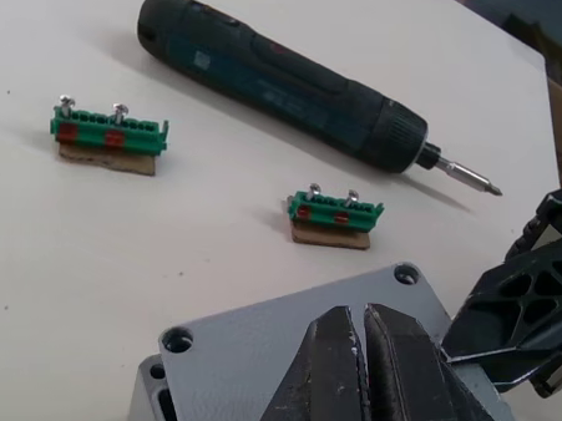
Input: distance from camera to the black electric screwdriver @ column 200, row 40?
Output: roughly 25.6 cm
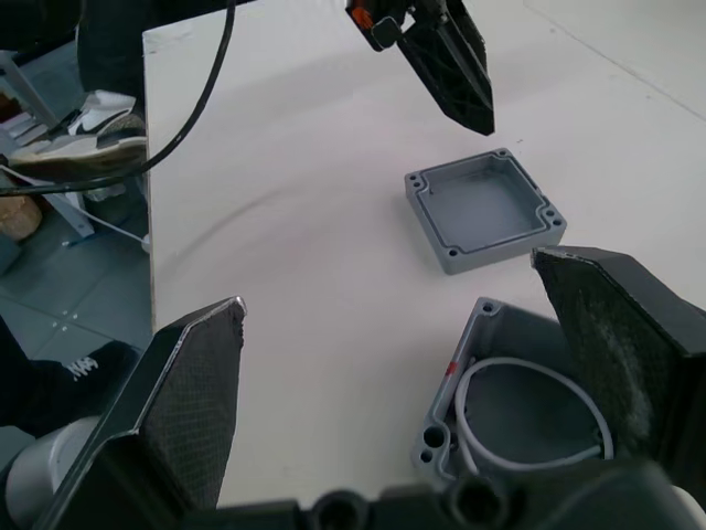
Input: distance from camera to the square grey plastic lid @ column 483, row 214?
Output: roughly 25.6 cm
